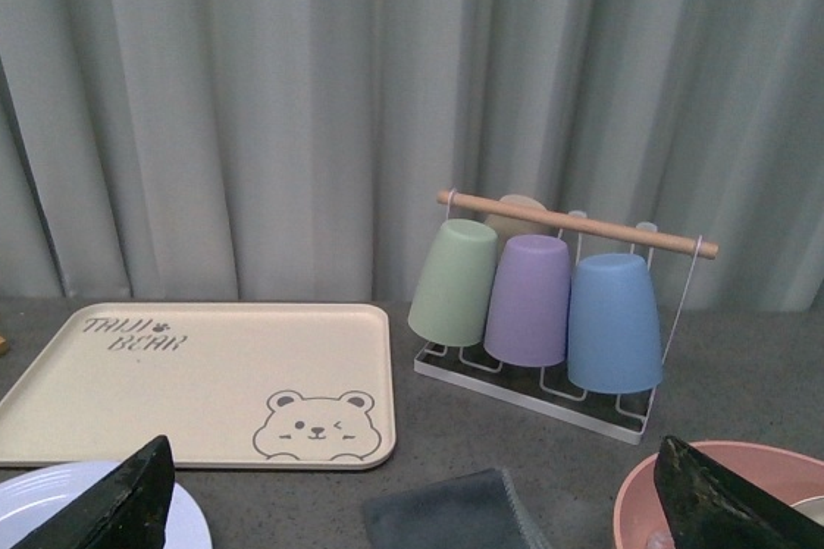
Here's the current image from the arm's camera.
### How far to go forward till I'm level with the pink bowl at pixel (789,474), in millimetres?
Approximately 208 mm.

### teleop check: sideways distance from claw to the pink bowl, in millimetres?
Probably 281 mm to the right.

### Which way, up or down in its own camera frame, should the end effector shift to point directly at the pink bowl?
Camera frame says down.

